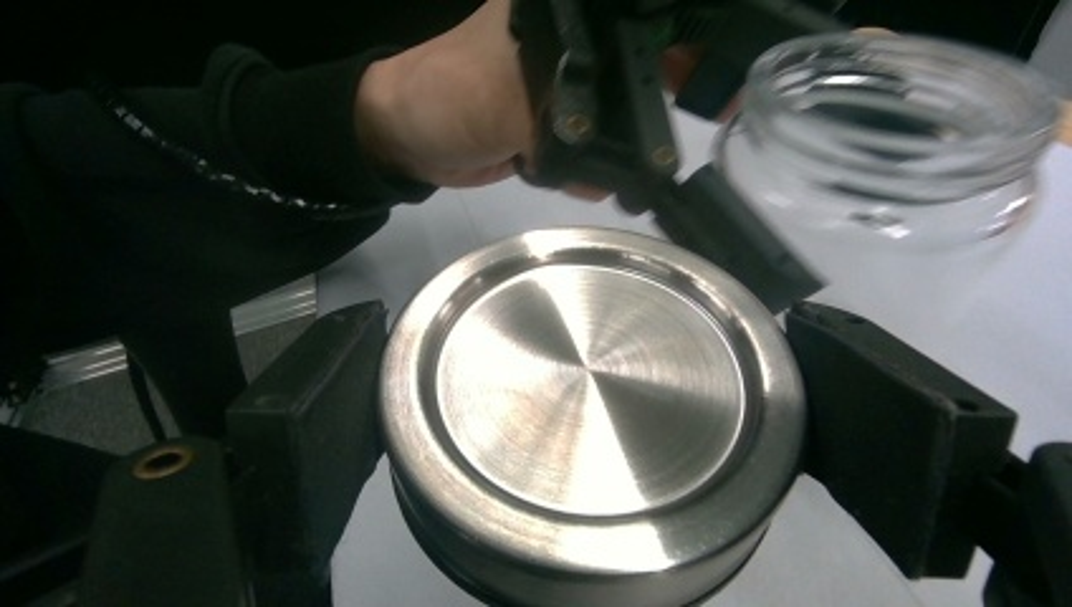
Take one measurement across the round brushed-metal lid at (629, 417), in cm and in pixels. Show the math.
Real size ≈ 6.1 cm
Edge pixels: (383, 417), (805, 417)
Size in pixels = 805 − 383 = 422 px
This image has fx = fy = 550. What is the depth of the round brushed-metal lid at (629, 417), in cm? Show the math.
Distance from the camera = focal length × real size / size in pixels = 550 × 6.1 / 422 = 8.0 cm
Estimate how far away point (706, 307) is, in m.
0.091
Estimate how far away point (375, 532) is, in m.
0.232
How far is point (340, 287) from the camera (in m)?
0.344
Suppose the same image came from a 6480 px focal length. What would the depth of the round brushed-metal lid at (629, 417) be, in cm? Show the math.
Distance from the camera = focal length × real size / size in pixels = 6480 × 6.1 / 422 = 93.7 cm
